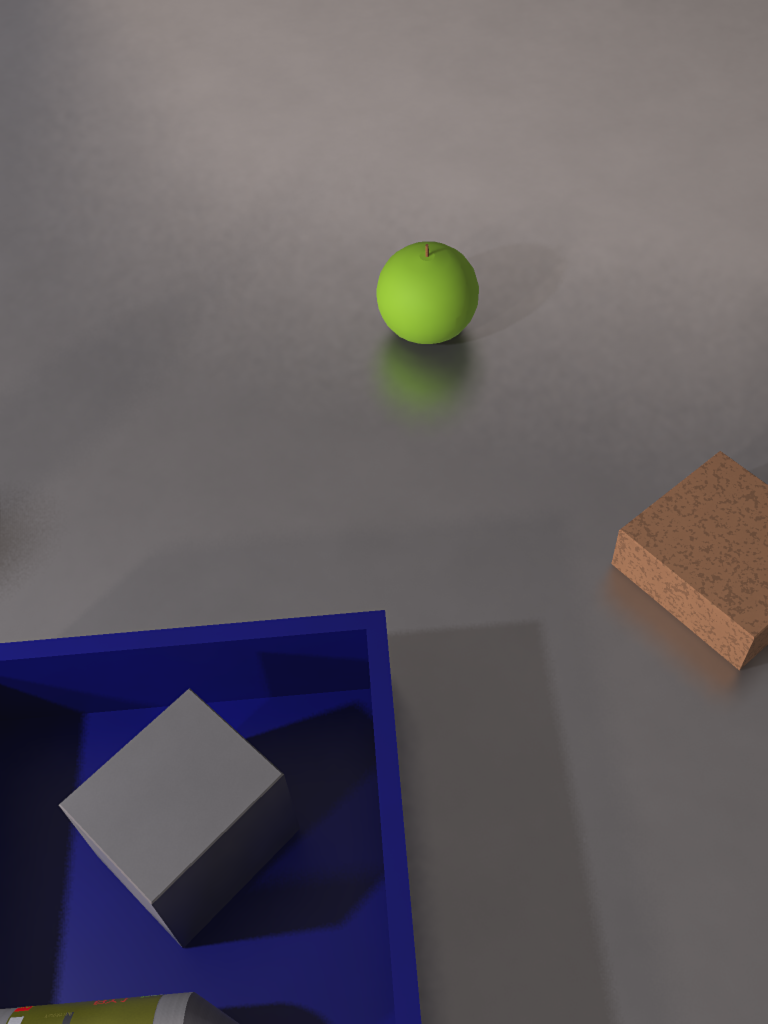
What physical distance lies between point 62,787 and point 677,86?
2.802 ft

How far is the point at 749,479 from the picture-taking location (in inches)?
27.40

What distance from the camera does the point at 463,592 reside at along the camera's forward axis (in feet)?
2.297

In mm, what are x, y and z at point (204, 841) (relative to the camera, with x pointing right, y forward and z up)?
(-88, 524, -162)

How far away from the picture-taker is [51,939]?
1.888 ft

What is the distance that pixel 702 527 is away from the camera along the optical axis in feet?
2.214

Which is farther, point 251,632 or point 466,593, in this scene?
point 466,593

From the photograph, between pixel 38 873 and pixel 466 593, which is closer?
pixel 38 873

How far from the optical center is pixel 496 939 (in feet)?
1.865

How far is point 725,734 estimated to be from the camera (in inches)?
24.91

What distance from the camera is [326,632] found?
1.968 ft

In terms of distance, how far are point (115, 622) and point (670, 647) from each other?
0.358 meters

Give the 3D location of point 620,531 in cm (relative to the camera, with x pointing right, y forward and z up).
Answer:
(15.1, 67.7, -1.2)

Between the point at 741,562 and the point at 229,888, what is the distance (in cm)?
36.0

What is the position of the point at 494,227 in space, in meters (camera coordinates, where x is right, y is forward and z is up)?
(0.096, 0.922, 0.247)

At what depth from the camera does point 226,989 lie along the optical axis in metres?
0.557

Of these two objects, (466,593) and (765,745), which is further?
(466,593)

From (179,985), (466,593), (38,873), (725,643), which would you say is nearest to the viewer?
(179,985)

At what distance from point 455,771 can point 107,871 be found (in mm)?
205

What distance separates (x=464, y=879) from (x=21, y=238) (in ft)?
2.217

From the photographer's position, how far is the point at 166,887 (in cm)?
51.1

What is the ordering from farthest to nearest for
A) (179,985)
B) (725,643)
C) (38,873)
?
(725,643) → (38,873) → (179,985)

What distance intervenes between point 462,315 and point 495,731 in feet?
1.059
